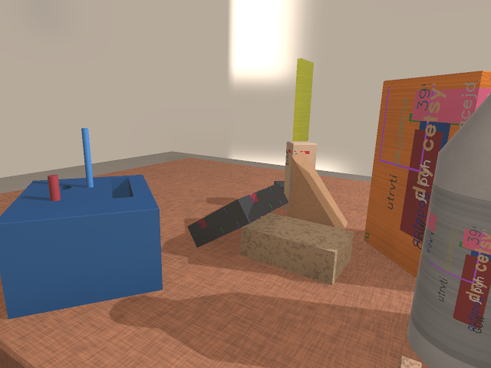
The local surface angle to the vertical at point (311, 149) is 0°.
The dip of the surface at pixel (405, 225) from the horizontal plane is 90°.
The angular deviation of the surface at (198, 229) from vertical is 0°.
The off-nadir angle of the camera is 76°.
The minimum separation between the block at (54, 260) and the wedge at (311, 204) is 6.5 in.
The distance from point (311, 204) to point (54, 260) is 10.4 in.
